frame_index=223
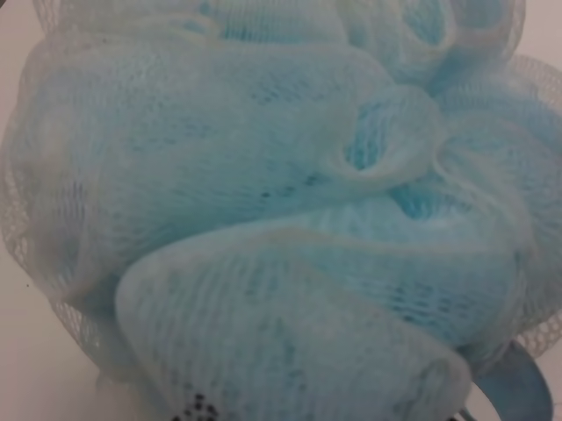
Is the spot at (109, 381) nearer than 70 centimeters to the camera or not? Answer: Yes
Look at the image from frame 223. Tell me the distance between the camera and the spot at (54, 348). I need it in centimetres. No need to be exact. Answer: Close to 38 centimeters.
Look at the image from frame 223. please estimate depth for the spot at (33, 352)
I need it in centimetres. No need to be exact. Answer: 38 centimeters.
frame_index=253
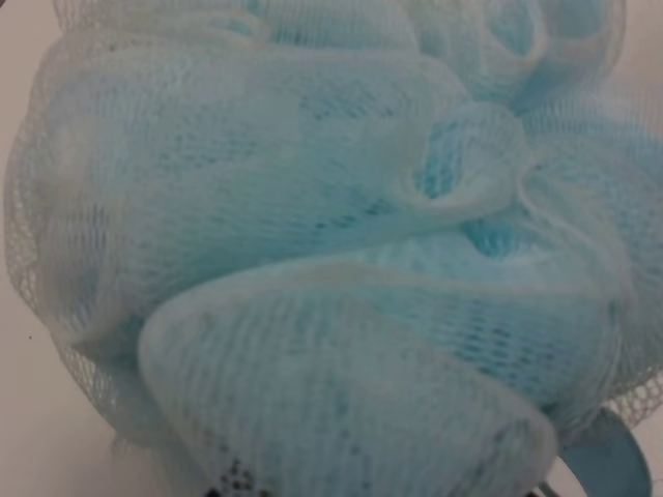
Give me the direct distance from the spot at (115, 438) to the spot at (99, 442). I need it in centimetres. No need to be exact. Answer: Roughly 1 centimeter in a straight line.
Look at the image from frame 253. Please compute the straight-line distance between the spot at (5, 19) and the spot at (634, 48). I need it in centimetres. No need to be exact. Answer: Estimated: 45 centimeters.
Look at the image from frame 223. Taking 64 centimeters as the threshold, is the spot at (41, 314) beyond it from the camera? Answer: No
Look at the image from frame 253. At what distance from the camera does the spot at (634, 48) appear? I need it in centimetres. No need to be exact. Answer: That's 39 centimeters.
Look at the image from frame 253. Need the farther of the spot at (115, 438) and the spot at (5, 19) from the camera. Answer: The spot at (5, 19).
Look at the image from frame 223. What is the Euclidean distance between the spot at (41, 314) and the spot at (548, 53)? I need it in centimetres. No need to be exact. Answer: That's roughly 40 centimeters.
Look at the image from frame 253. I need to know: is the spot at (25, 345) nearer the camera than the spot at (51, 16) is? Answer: Yes
